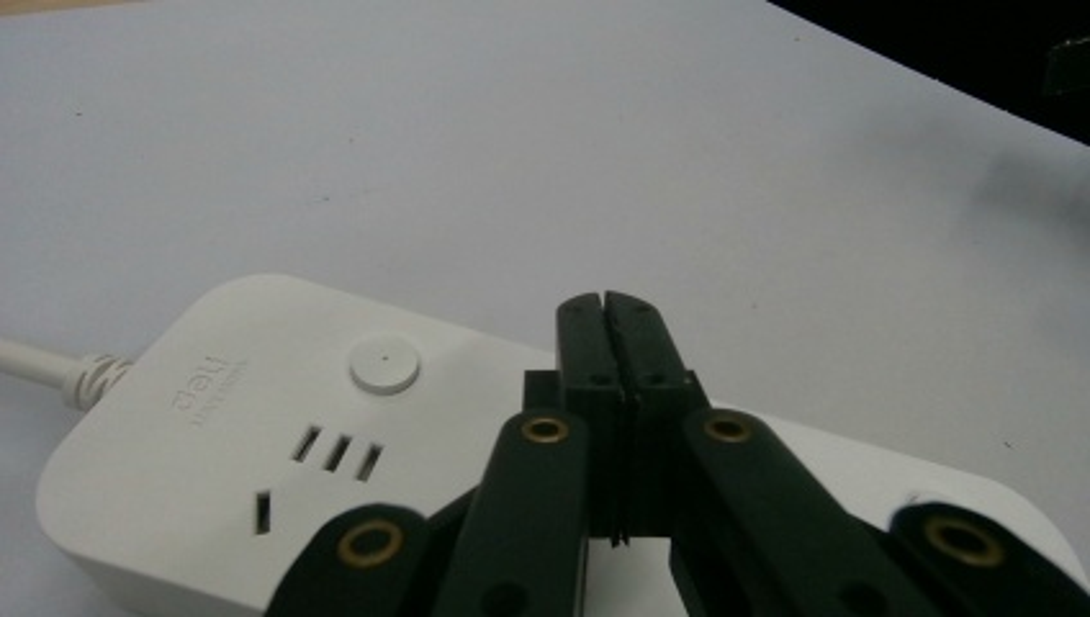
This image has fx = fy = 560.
- Tell me the width of the round button seen at (384, 358) in the real world. Give it in cm.
- 1.4 cm or so.
- Please estimate how far the power strip seen at (312, 404) lies from the round button seen at (384, 358). Give it in cm.
- It comes to 1.7 cm.
